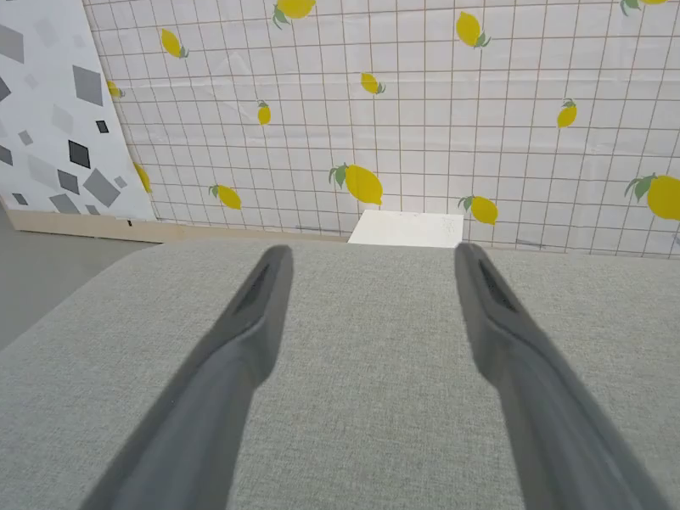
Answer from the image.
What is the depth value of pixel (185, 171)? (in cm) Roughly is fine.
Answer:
I'd say 104 centimeters.
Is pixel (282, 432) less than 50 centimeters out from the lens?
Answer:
Yep.
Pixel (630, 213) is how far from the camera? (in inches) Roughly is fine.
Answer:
Pixel (630, 213) sits about 31 inches away.
